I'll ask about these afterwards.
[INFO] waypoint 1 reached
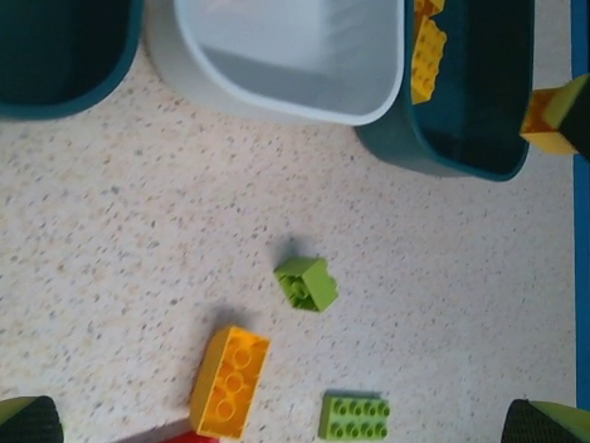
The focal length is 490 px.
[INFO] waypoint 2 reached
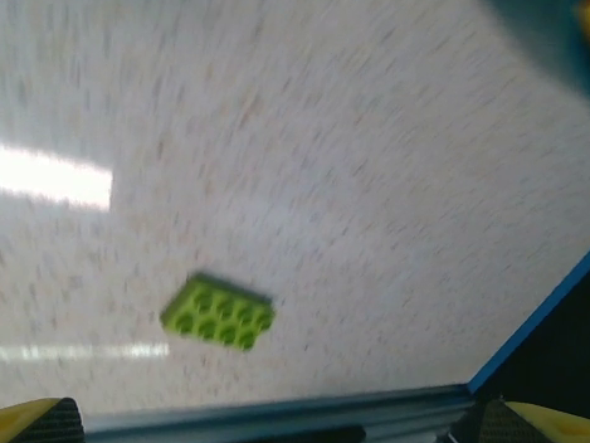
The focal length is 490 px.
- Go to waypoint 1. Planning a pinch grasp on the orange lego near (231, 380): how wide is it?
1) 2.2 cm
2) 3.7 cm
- 2) 3.7 cm
